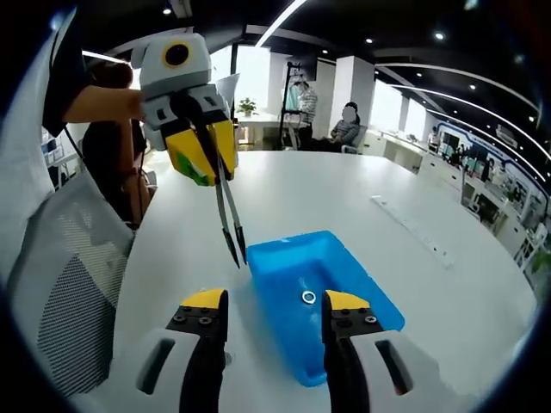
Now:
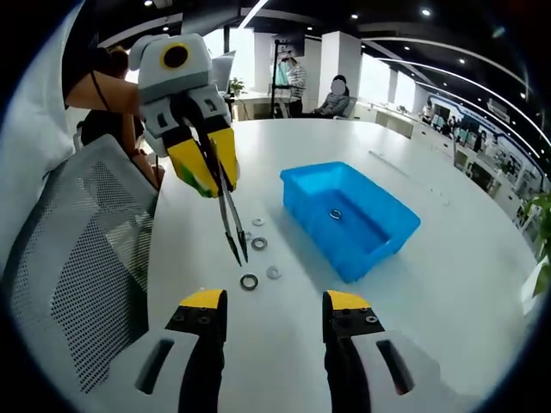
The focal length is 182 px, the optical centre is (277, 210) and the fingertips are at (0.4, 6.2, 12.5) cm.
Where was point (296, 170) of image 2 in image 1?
[267, 246]
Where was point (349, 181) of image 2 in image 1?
[334, 254]
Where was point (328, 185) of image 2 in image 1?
[308, 256]
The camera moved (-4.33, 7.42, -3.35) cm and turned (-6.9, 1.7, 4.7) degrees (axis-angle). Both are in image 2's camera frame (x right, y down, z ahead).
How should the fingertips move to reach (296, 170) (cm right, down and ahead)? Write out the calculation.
Match in image 1: (267, 246)
Lens distortion: small
With the camera's turn undone = (267, 246) rotated by (6.9, -1.7, -4.7) degrees = (264, 225)
Disparity in y = 225 − 170 = 55 px
Pixels from centre = 225 − 210 = 15 px
Depth = (focal length × move down − pixels from centre × move ahead) ÷ disparity = (182 × 7.42 − 15 × (-3.35)) ÷ 55 = (1350.44 − (-50.25)) ÷ 55 = 1400.69 ÷ 55 = 25.5 cm
Right of the camera ≈ 2.8 cm
Down from the camera ≈ -5.7 cm
From the fingertips = (right, down, depth) − fingertips = (2.8, -5.7, 25.5) − (0.4, 6.2, 12.5) = (2.4, -11.9, 13.0) cm
Would the fingertips close on that exact spot? no
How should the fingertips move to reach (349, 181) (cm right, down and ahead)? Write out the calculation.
Match in image 1: (334, 254)
Lens distortion: too large to triangulate
Depth ≈ 27.5 cm
Right of the camera ≈ 11.7 cm
Down from the camera ≈ -4.8 cm
From the fingertips = (right, down, depth) − fingertips = (11.7, -4.8, 27.5) − (0.4, 6.2, 12.5) = (11.3, -11.0, 15.0) cm
Would the fingertips close on that exact spot? no
